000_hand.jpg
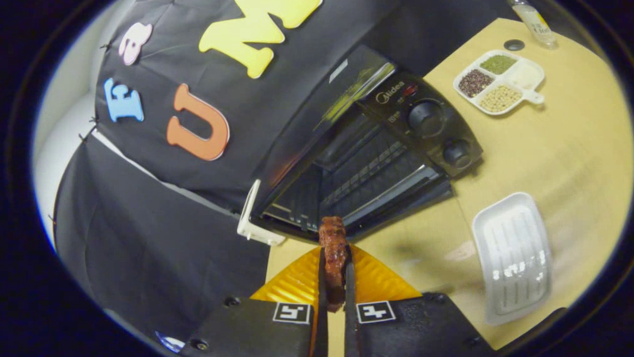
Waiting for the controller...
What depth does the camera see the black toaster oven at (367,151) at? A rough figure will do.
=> Close to 40cm.
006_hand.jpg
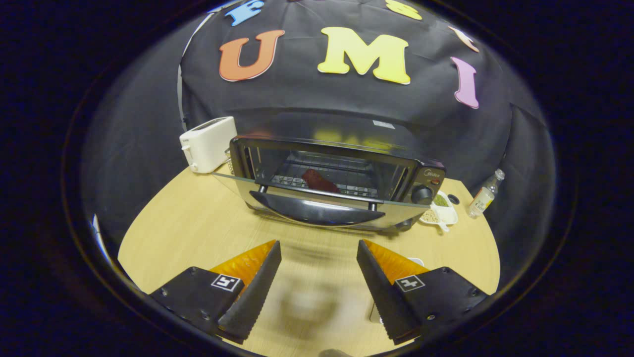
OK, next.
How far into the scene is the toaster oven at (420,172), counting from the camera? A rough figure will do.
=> About 19cm.
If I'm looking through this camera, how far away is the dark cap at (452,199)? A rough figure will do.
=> I'd say 39cm.
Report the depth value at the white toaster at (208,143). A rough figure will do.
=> Somewhere near 38cm.
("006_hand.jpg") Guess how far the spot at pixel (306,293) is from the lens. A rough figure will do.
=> I'd estimate 19cm.
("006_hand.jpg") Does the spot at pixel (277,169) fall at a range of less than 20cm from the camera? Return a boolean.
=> False
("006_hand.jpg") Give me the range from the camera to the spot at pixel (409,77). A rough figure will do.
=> Roughly 40cm from the viewpoint.
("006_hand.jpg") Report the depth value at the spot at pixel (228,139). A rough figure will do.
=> It's about 48cm away.
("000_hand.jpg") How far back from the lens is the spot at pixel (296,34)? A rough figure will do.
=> Looks like 42cm.
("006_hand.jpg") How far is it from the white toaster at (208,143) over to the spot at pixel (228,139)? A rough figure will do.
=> Just about 10cm.
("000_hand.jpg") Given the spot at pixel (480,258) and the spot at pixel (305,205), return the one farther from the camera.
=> The spot at pixel (305,205), it's more distant.
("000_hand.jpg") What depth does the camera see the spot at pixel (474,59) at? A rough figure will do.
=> It's 25cm away.
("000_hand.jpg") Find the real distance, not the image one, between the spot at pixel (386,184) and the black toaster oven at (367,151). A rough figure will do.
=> About 11cm.
